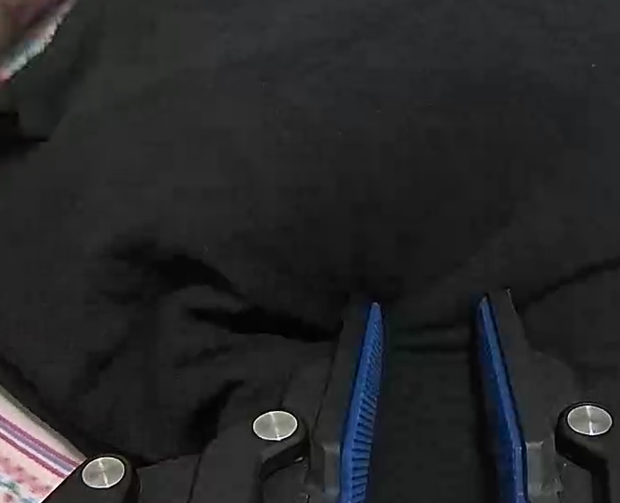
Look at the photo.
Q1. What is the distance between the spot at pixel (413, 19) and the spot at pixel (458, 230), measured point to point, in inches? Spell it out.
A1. three inches

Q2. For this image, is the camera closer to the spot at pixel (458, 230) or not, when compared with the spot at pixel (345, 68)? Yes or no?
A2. yes

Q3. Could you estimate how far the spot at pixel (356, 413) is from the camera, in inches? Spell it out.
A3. four inches

